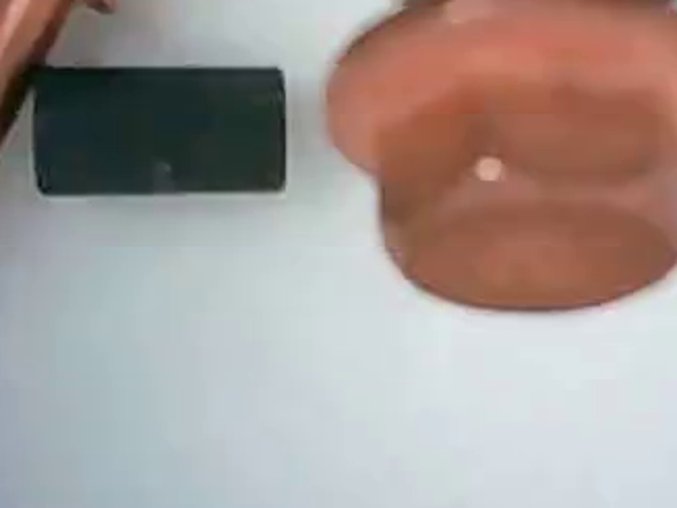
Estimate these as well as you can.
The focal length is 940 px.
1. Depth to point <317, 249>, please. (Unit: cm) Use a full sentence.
The photo places point <317, 249> at a depth of 29.1 centimetres.
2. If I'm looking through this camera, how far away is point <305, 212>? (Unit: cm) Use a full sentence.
Point <305, 212> lies at roughly 28.9 centimetres from the camera.
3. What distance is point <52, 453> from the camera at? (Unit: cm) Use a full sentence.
Point <52, 453> lies at roughly 29.7 centimetres from the camera.
